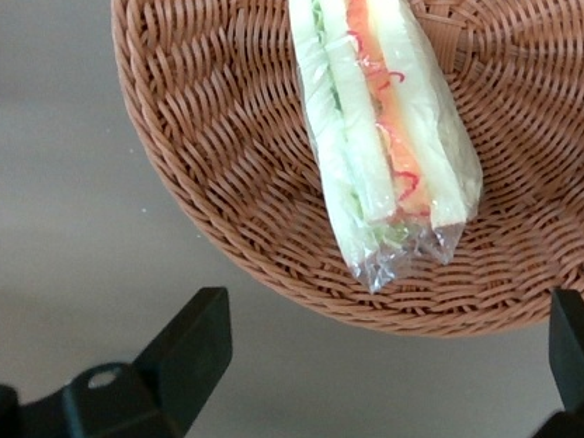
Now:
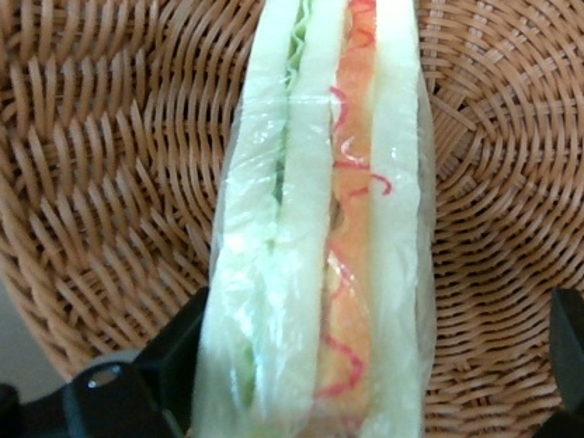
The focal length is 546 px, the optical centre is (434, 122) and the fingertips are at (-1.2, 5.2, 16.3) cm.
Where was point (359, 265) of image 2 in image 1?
[397, 125]
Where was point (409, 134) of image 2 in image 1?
[403, 39]
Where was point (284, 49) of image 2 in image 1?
[311, 21]
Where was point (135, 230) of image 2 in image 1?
[271, 186]
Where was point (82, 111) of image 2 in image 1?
[207, 118]
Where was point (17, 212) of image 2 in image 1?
[198, 191]
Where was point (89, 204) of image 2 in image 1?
[236, 176]
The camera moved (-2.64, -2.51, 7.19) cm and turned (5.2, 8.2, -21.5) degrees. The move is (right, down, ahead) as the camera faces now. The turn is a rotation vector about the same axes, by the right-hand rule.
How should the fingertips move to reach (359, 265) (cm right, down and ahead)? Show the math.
Same point in image 1: (397, 125)
Lens distortion: small
Corrected for the turn = (397, 125) rotated by (-5.2, -8.2, 21.5) degrees = (311, 145)
Shift in y = 145 - 265 = -120 px
Pixels from centre = 145 - 122 = 23 px
Depth = (focal length * move down - pixels from centre * move ahead) / shift = (546 * (-2.51) - 23 * 7.19) / (-120) = (-1370.46 - 165.37) / (-120) = -1535.83 / (-120) = 12.8 cm
Right of the camera = (x - centre x) * depth / focal length = (359 - 434) * 12.8 / 546 = -1.8 cm
Down from the camera = (y - centre y) * depth / focal length = (265 - 122) * 12.8 / 546 = 3.4 cm
From the fingertips = (right, down, depth) - fingertips = (-1.8, 3.4, 12.8) - (-1.2, 5.2, 16.3) = (-0.6, -1.8, -3.5) cm
If I closed now, would that point be between the fingertips? no
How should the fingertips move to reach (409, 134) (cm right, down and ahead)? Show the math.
Same point in image 1: (403, 39)
Lens distortion: small
Corrected for the turn = (403, 39) rotated by (-5.2, -8.2, 21.5) degrees = (350, 67)
Shift in y = 67 - 134 = -67 px
Pixels from centre = 67 - 122 = -55 px
Depth = (focal length * move down - pixels from centre * move ahead) / shift = (546 * (-2.51) - (-55) * 7.19) / (-67) = (-1370.46 - (-395.45)) / (-67) = -975.01 / (-67) = 14.6 cm
Right of the camera = (x - centre x) * depth / focal length = (409 - 434) * 14.6 / 546 = -0.7 cm
Down from the camera = (y - centre y) * depth / focal length = (134 - 122) * 14.6 / 546 = 0.3 cm
From the fingertips = (right, down, depth) - fingertips = (-0.7, 0.3, 14.6) - (-1.2, 5.2, 16.3) = (0.5, -4.9, -1.7) cm
If I closed now, would that point be between the fingertips? no
